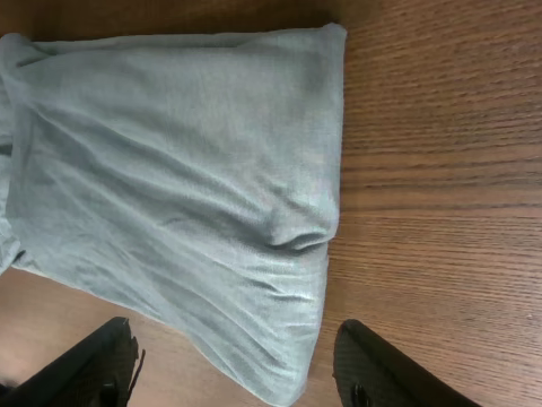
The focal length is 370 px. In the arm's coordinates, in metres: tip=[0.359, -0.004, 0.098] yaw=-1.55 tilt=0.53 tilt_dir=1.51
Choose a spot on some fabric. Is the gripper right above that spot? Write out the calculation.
Fabric: pixel (138, 150)
Where the gripper would land: (339, 207)
Gap right in the image ≈ -0.120 m
Gap up in the image ≈ 0.013 m
Image right, in the arm's axes = (cos(yaw), sin(yaw)) = (cos(-1.55), sin(-1.55)) = (0.021, -1.000)
Image up, in the arm's axes = (-sin(yaw), cos(yaw)) = (1.000, 0.021)
Move = gap right × image right + gap up × image up = -0.120 × (0.021, -1.000) + 0.013 × (1.000, 0.021) = (0.010, 0.120) m
Target = tip + move = (0.359, -0.004) + (0.010, 0.120) = (0.369, 0.116) m
Distance to move = √(0.010² + 0.120²) = 0.120 m
Lined up (within 0.02 m)? 0.120 ≥ 0.02, so no
